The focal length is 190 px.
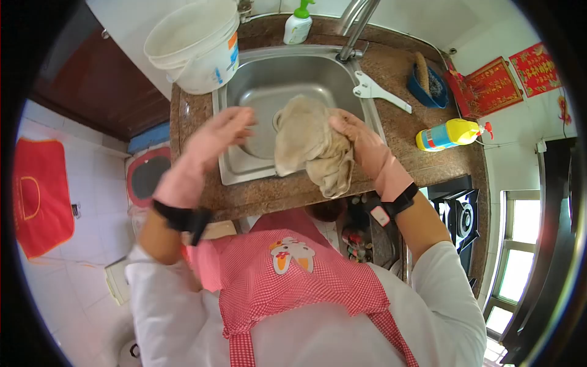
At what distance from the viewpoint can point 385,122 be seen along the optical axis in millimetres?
493

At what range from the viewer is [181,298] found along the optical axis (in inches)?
6.88

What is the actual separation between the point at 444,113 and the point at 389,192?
0.63m

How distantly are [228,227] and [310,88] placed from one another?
2.728 ft

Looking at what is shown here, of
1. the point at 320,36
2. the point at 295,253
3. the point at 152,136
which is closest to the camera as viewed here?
the point at 295,253

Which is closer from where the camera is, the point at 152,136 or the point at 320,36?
the point at 320,36

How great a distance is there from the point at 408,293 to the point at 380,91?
0.54 m

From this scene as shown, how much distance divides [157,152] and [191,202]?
1228mm

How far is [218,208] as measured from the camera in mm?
411

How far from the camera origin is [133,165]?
40.98 inches

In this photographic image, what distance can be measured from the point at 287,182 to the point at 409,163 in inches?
15.22

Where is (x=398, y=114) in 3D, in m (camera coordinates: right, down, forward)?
(0.320, -0.246, 0.499)

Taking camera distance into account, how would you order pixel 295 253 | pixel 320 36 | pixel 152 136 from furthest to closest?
pixel 152 136 > pixel 320 36 > pixel 295 253

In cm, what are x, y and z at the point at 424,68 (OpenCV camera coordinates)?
(43.0, -41.8, 42.2)

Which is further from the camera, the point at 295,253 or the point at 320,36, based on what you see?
the point at 320,36

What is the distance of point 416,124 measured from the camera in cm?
51.2

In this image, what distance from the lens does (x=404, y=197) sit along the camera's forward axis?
0.944ft

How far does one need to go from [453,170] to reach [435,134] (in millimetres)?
275

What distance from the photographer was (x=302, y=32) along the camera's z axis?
1.302ft

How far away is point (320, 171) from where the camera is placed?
0.33 metres

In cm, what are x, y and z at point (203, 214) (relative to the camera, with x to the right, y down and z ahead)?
(-16.2, 3.9, 28.9)

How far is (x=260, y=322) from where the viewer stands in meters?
0.15
